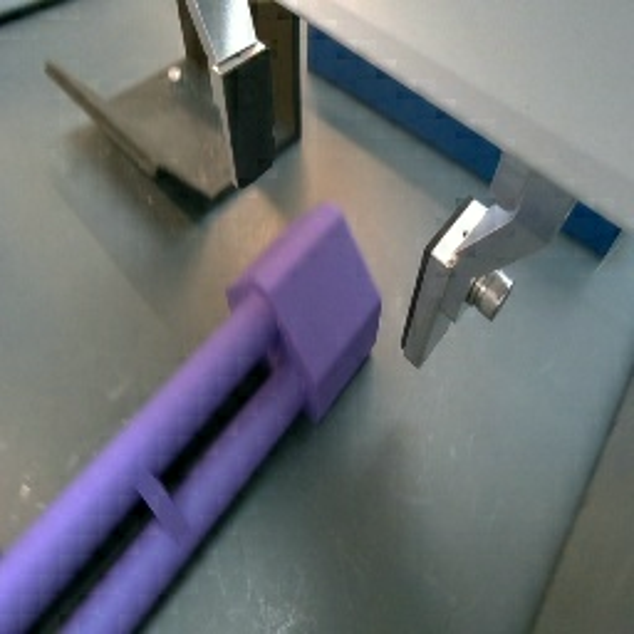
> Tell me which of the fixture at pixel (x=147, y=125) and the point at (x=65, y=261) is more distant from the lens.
The fixture at pixel (x=147, y=125), I'd say.
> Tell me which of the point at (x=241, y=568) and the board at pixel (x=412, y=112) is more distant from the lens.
The board at pixel (x=412, y=112), I'd say.
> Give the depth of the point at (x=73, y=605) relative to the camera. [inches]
The camera is 5.1in from the point at (x=73, y=605).
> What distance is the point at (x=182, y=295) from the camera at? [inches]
About 7.7in from the camera.
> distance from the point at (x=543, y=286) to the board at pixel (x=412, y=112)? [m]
Estimated: 0.119m.
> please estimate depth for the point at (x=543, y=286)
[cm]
It's 19.9cm away.
